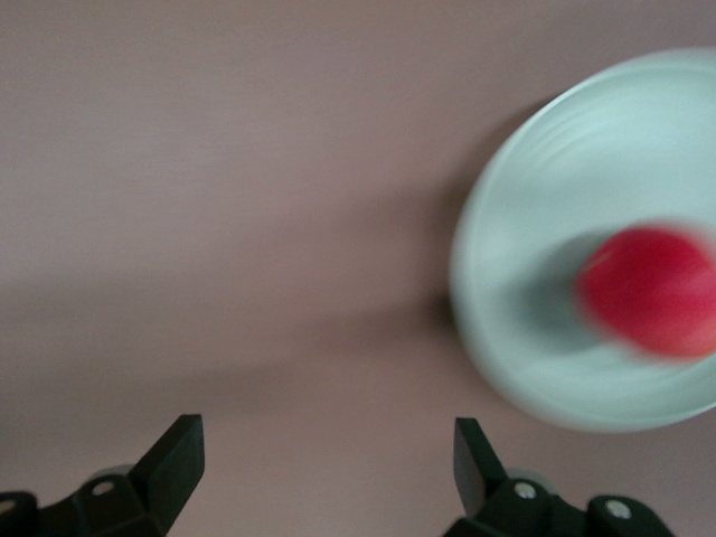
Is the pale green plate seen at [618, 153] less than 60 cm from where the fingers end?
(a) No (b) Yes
(b)
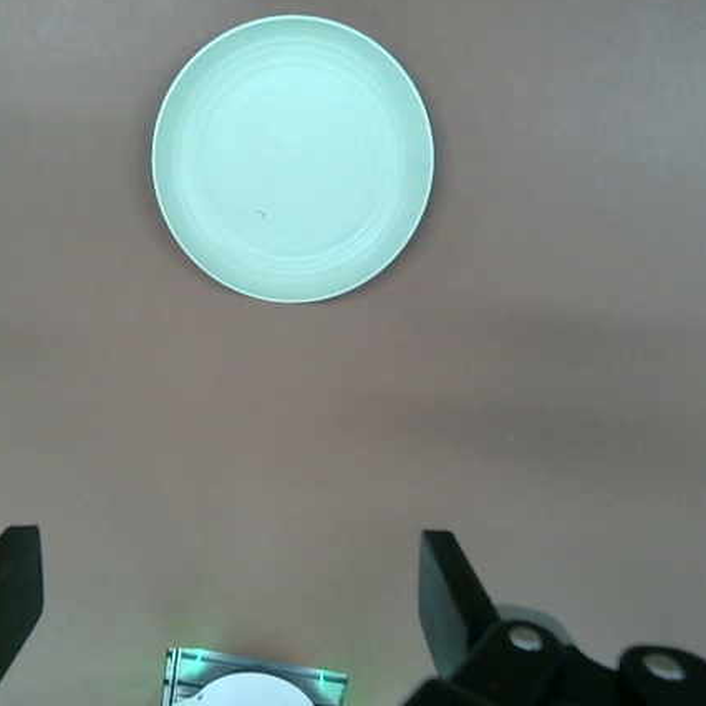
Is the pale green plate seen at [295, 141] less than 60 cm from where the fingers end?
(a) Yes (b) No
(a)
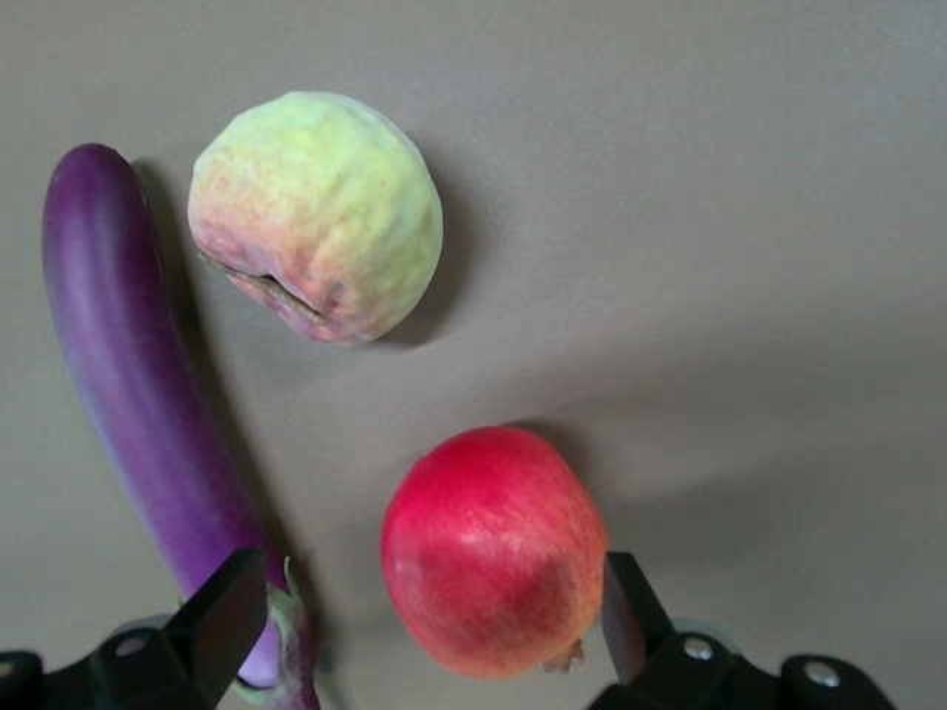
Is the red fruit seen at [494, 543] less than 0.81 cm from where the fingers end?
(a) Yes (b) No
(b)
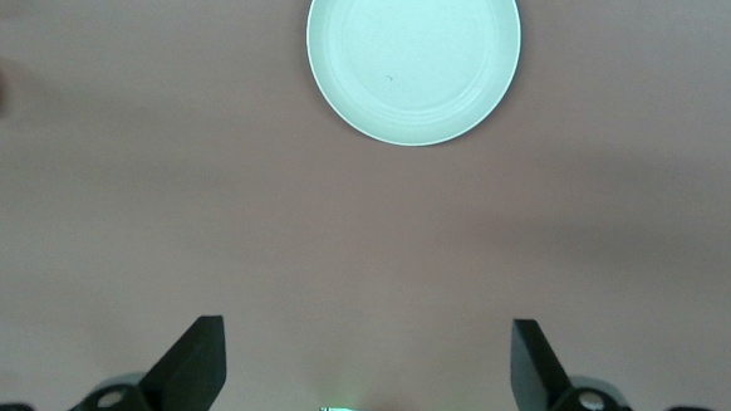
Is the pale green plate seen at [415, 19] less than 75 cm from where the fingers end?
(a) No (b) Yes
(b)
